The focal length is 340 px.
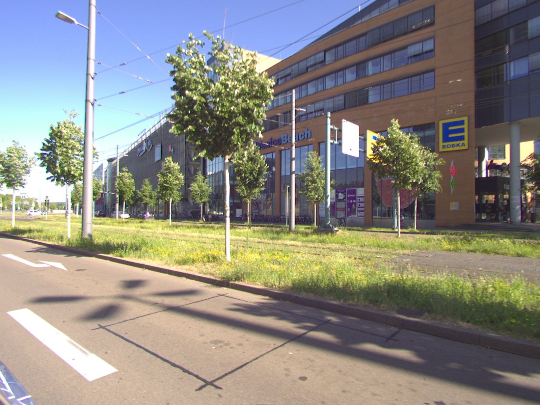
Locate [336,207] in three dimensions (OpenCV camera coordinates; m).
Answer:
(8.30, 0.62, 41.90)

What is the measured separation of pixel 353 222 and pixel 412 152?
23533 mm

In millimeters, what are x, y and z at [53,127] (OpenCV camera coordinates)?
(-10112, -3420, 15510)

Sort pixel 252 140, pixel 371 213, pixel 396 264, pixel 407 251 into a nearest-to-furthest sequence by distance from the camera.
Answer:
1. pixel 252 140
2. pixel 396 264
3. pixel 407 251
4. pixel 371 213

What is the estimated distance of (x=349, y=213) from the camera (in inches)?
1599

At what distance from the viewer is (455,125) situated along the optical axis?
106ft

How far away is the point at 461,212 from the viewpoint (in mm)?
32163

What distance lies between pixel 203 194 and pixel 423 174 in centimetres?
3582

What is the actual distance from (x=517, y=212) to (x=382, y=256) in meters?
26.7

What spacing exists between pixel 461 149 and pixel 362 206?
1162 cm

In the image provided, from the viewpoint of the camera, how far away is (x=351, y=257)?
40.0ft

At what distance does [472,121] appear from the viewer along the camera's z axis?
31846 mm

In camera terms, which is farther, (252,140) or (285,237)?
(285,237)

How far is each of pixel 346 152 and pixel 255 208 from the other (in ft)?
110

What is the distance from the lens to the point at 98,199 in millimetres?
48123

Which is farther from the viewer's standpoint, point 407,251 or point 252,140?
point 407,251

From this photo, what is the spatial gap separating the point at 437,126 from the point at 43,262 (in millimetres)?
34654

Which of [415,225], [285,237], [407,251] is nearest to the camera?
[407,251]

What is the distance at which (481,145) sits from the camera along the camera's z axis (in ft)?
140

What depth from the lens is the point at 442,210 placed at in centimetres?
3324

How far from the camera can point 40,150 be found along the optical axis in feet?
50.2

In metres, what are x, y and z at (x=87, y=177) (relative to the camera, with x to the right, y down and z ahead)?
(-8.71, -1.18, 15.93)

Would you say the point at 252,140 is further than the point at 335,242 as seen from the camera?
No
